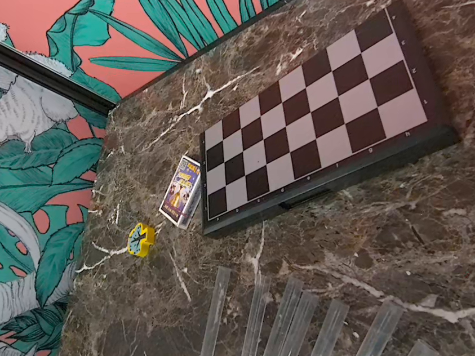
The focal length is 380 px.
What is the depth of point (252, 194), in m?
0.430
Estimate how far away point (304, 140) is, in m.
0.398
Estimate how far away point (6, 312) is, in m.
0.725
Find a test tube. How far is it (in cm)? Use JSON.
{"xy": [389, 312], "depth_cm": 30.9}
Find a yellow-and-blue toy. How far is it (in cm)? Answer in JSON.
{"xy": [141, 237], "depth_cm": 60.2}
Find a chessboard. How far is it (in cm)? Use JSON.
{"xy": [351, 115], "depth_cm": 36.3}
